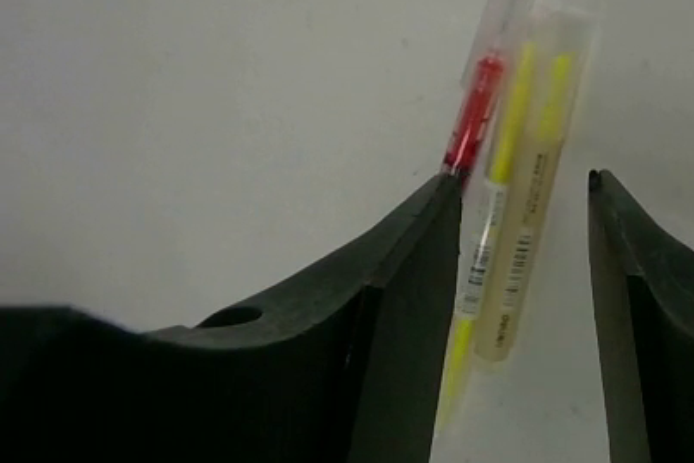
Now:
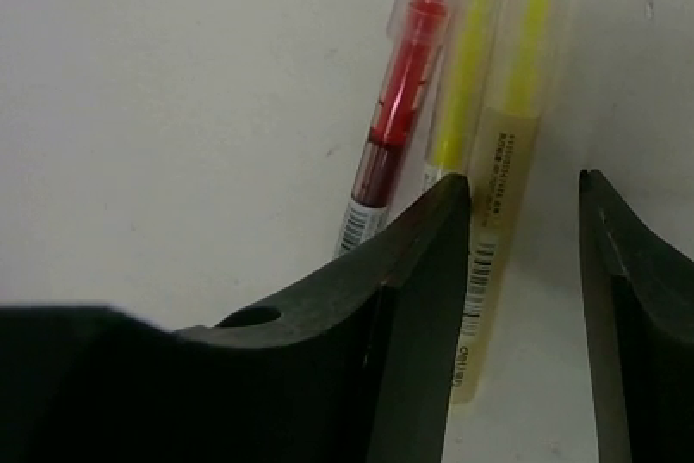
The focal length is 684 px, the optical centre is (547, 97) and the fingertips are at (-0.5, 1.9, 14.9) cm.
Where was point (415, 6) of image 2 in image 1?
[481, 64]
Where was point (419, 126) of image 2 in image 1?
[481, 151]
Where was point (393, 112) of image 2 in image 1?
[464, 142]
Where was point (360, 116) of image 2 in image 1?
[439, 144]
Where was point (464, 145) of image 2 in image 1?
[513, 164]
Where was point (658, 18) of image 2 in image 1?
[652, 72]
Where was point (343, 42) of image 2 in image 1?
[428, 91]
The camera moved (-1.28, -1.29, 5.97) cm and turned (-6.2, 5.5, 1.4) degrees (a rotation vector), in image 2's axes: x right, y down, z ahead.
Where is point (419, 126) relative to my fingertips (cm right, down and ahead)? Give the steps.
Match in image 1: (481, 151)
Lens distortion: small
Corrected for the turn = (481, 151) rotated by (6.2, -5.5, -1.4) degrees = (415, 79)
Disparity in y = 79 − 126 = -47 px
Pixels from centre = 79 − 97 = -18 px
Depth = (focal length × move down − pixels from centre × move ahead) ÷ disparity = (684 × (-1.29) − (-18) × 5.97) ÷ (-47) = (-882.36 − (-107.46)) ÷ (-47) = -774.9 ÷ (-47) = 16.5 cm
Right of the camera = (x − centre x) × depth ÷ focal length = (419 − 547) × 16.5 ÷ 684 = -3.1 cm
Down from the camera = (y − centre y) × depth ÷ focal length = (126 − 97) × 16.5 ÷ 684 = 0.7 cm
From the fingertips = (right, down, depth) − fingertips = (-3.1, 0.7, 16.5) − (-0.5, 1.9, 14.9) = (-2.6, -1.2, 1.6) cm
Between the fingers? no
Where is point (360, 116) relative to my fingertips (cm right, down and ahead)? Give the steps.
Match in image 1: (439, 144)
Lens distortion: small
Corrected for the turn = (439, 144) rotated by (6.2, -5.5, -1.4) degrees = (371, 74)
Disparity in y = 74 − 116 = -42 px
Pixels from centre = 74 − 97 = -23 px
Depth = (focal length × move down − pixels from centre × move ahead) ÷ disparity = (684 × (-1.29) − (-23) × 5.97) ÷ (-42) = (-882.36 − (-137.31)) ÷ (-42) = -745.05 ÷ (-42) = 17.7 cm
Right of the camera = (x − centre x) × depth ÷ focal length = (360 − 547) × 17.7 ÷ 684 = -4.8 cm
Down from the camera = (y − centre y) × depth ÷ focal length = (116 − 97) × 17.7 ÷ 684 = 0.5 cm
From the fingertips = (right, down, depth) − fingertips = (-4.8, 0.5, 17.7) − (-0.5, 1.9, 14.9) = (-4.3, -1.4, 2.8) cm
Between the fingers? no
